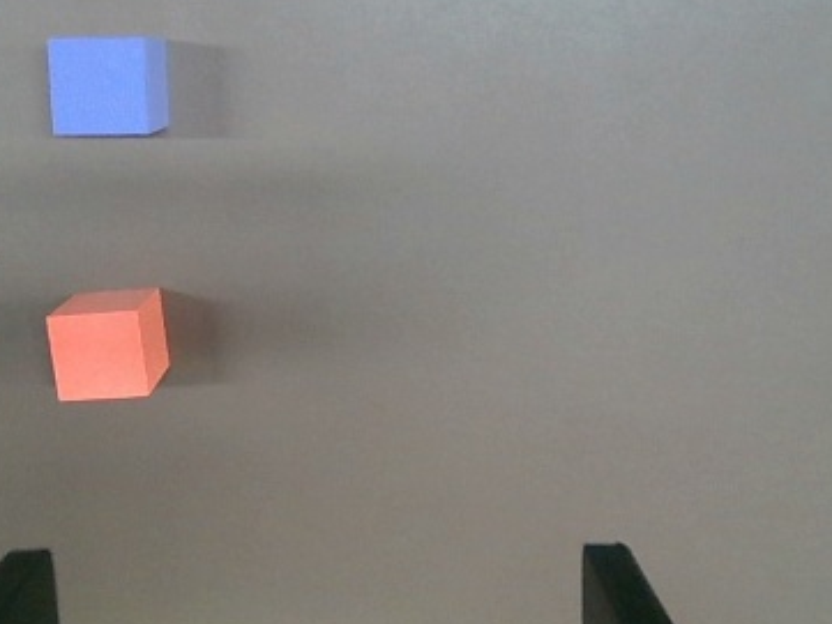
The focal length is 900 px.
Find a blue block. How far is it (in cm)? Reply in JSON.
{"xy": [109, 81], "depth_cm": 55.4}
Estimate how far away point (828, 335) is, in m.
0.651
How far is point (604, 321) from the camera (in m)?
0.651
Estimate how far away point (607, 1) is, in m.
0.601
